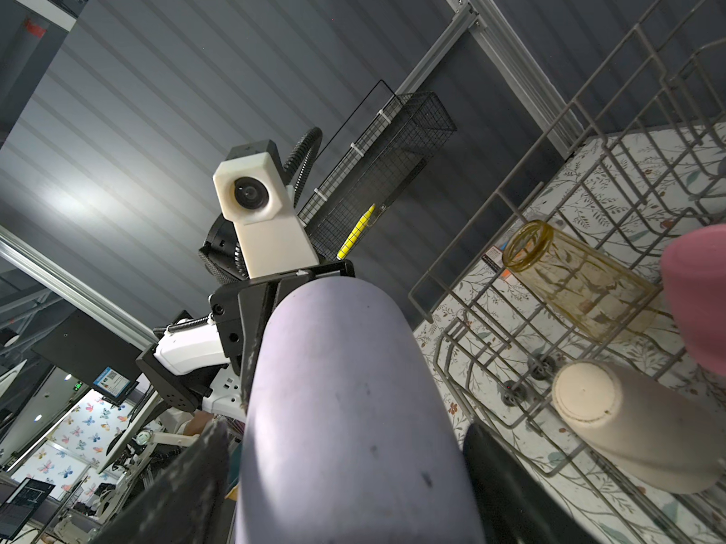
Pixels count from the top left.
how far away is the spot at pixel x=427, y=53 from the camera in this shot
It's 662 mm away.
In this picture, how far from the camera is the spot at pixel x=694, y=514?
It's 280 mm away.
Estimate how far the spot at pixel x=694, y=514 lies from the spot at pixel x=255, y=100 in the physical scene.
It comes to 822 mm.
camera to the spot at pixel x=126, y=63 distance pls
I'd say 578 mm.
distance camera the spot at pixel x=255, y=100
That's 637 mm.
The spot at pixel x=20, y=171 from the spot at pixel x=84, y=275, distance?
It's about 234 mm.
